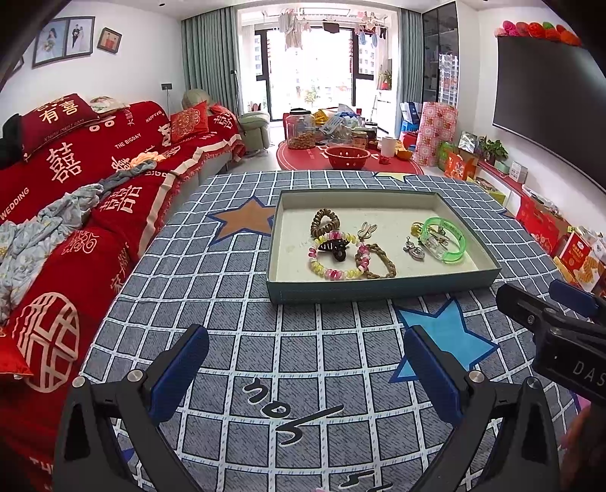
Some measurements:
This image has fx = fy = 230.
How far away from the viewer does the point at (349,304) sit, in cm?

24.2 centimeters

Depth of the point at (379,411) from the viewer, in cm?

15.4 centimeters

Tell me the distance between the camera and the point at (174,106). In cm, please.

216.0 centimeters

